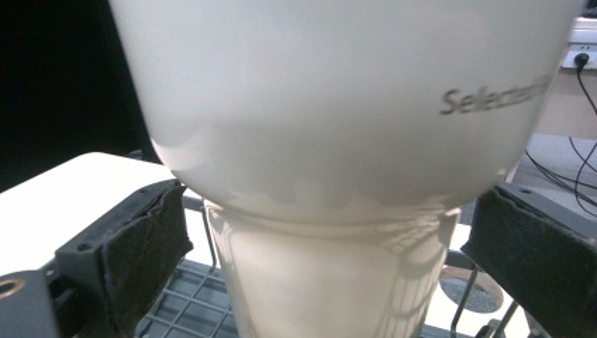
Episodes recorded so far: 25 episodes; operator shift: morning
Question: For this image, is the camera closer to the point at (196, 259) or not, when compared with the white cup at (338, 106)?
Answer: nope

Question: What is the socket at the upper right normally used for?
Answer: It supplies electricity to devices that are plugged into it.

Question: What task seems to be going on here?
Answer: Picking up or placing a cup

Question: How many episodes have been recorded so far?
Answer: 25 episodes

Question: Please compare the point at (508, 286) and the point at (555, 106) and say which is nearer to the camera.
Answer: the point at (508, 286)

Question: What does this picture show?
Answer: A close-up of a white cup between two dark gripper fingers, with a dark wire rack and a white surface behind it.

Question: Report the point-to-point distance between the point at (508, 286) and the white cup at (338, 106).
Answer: approx. 6.8cm

